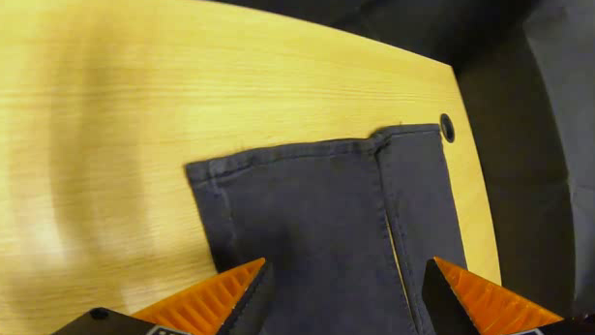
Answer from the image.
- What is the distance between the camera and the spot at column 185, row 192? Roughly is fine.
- Somewhere near 8 inches.
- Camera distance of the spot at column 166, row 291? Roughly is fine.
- The depth is 7 inches.
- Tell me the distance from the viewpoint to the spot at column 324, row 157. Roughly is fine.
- Maybe 11 inches.
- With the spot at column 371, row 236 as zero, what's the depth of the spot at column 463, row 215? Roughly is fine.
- Roughly 7 inches farther from the camera.
